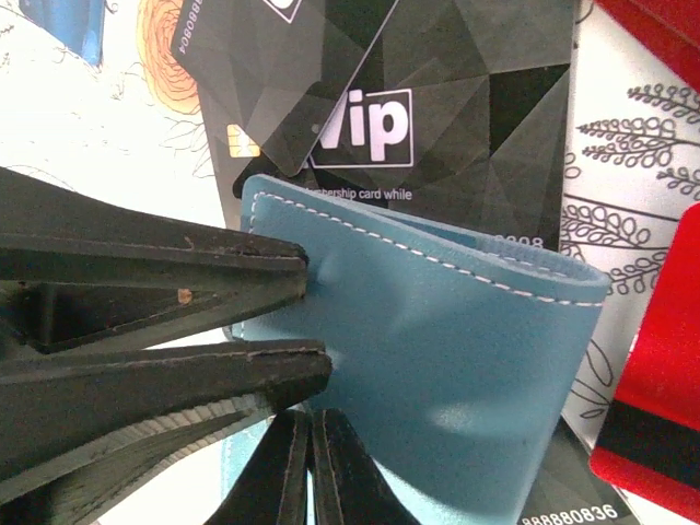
The z-distance from the camera to the spot at (462, 453) is 8.7 centimetres.
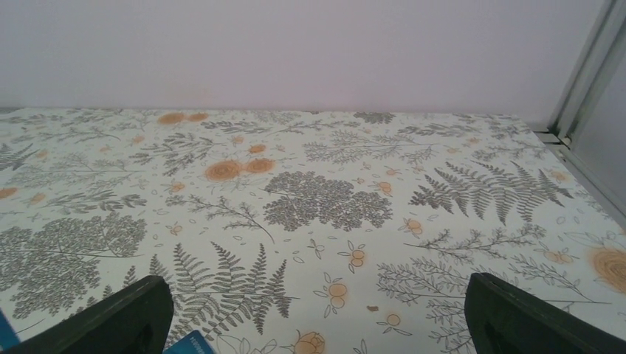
The z-distance from the camera to the spot at (46, 256) is 26.4 centimetres.
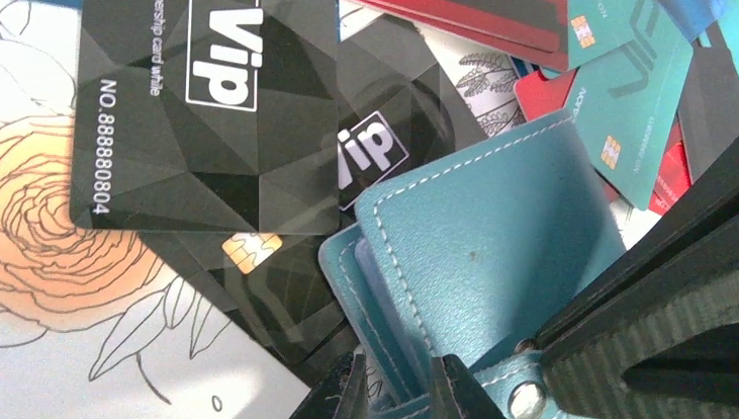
The z-distance from the camera to the spot at (599, 221) is 11.6 centimetres.
